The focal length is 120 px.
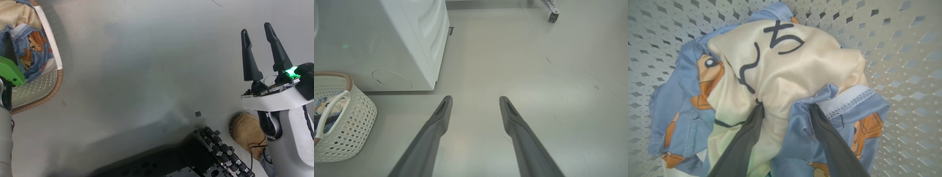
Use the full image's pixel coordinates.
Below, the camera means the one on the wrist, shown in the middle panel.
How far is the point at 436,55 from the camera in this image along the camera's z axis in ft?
1.363

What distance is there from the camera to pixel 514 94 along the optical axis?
408mm

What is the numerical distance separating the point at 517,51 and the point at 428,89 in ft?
1.315

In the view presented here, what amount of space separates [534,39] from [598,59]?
10.80 inches

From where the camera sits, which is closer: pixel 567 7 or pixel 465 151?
pixel 465 151

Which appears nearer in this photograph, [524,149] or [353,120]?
[524,149]

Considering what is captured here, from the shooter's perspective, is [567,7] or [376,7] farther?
[567,7]

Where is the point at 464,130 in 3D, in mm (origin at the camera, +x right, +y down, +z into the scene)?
(-18, 124, 346)

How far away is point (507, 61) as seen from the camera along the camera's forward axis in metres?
0.495

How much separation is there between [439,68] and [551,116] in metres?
0.403

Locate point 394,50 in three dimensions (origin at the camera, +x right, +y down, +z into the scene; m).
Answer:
(-0.159, -0.077, 0.252)

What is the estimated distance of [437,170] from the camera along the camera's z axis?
29.3cm

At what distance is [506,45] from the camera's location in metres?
0.552

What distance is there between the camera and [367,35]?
22.2 cm

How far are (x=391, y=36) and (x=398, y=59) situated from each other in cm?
6.0

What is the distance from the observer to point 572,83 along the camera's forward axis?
0.424 m

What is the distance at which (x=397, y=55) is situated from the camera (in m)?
0.264
